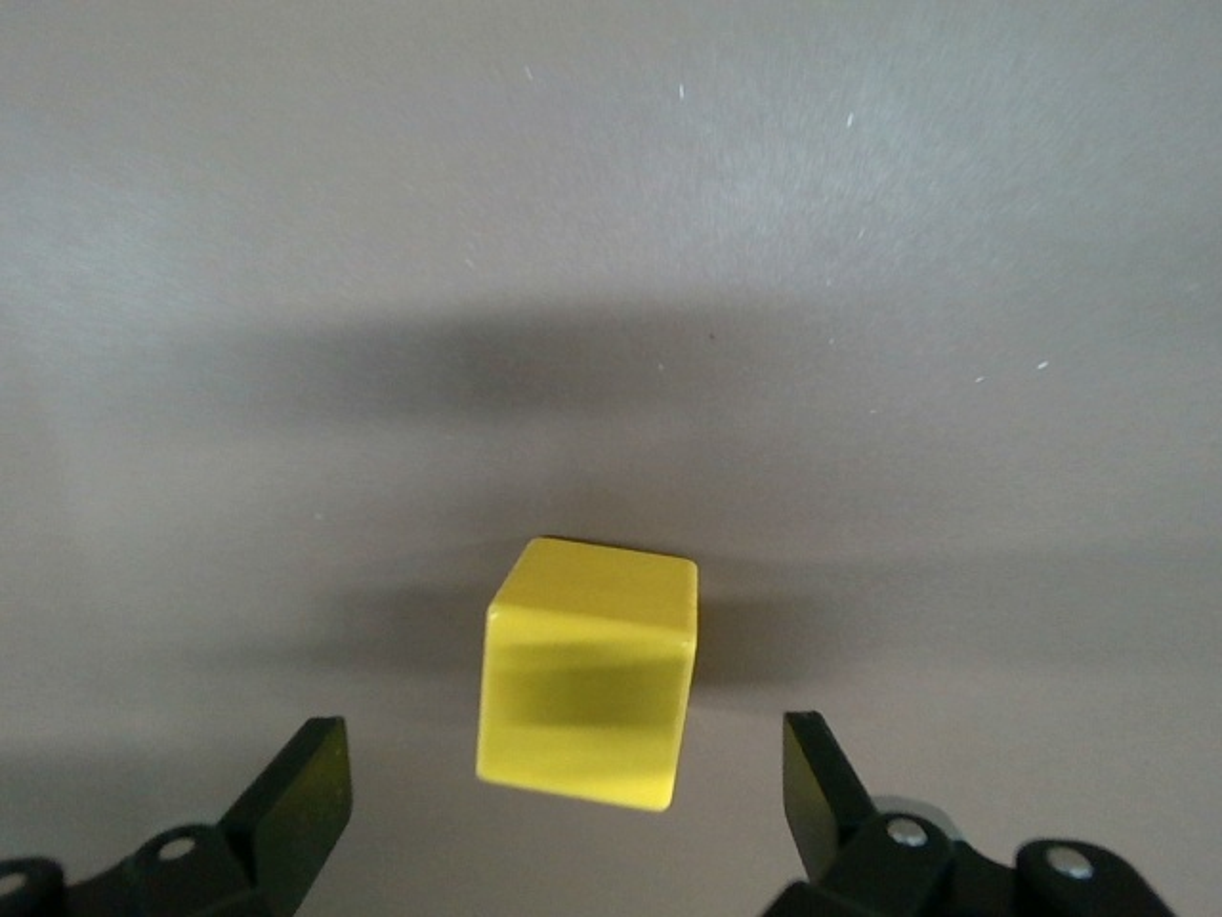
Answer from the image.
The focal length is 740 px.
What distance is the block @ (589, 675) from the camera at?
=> 17.8 cm
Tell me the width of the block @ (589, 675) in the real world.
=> 5.0 cm
